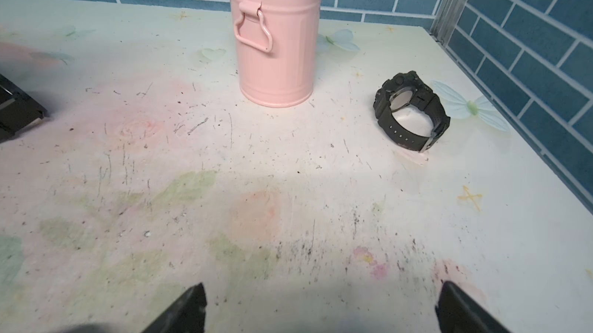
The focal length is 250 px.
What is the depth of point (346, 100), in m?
0.324
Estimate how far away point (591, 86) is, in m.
0.308
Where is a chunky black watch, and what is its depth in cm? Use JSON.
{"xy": [406, 84], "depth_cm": 27.8}
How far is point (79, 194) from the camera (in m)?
0.197
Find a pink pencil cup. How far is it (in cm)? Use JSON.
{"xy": [275, 14], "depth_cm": 22.9}
